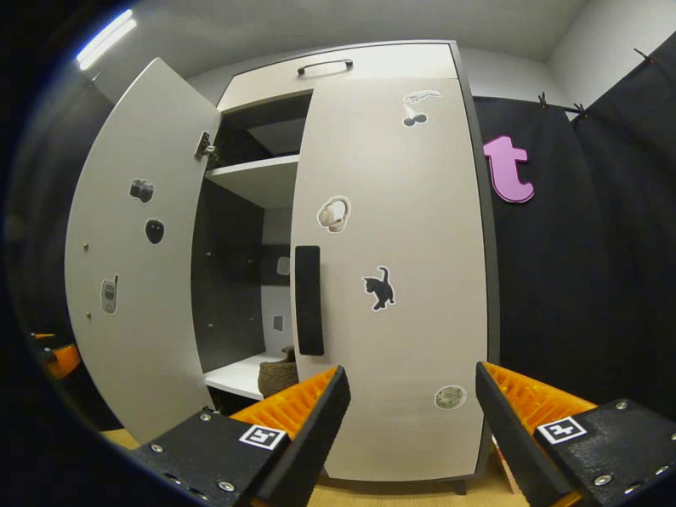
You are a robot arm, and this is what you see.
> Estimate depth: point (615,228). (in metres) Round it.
Looks like 0.52 metres.
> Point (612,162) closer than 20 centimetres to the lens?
No.
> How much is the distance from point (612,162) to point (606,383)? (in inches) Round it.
Around 35 inches, point to point.
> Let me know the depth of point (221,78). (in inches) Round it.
Looks like 65 inches.
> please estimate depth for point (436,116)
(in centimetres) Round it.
Close to 34 centimetres.
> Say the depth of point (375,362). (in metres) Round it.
Roughly 0.31 metres from the viewpoint.
